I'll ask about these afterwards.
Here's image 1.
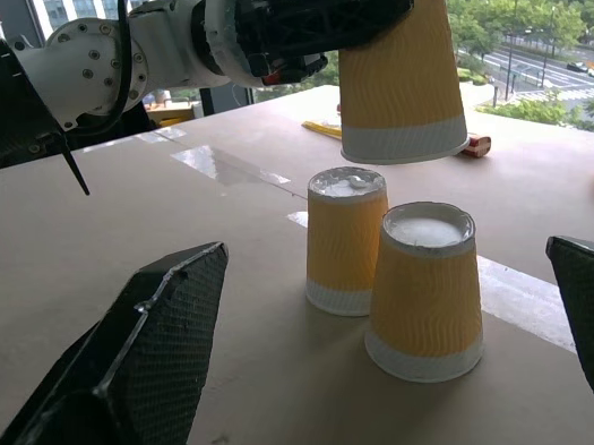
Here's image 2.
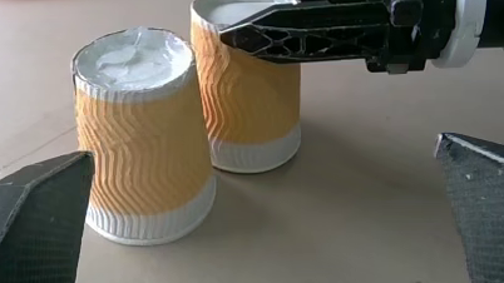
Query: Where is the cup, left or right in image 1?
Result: Right.
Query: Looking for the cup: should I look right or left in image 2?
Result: Left.
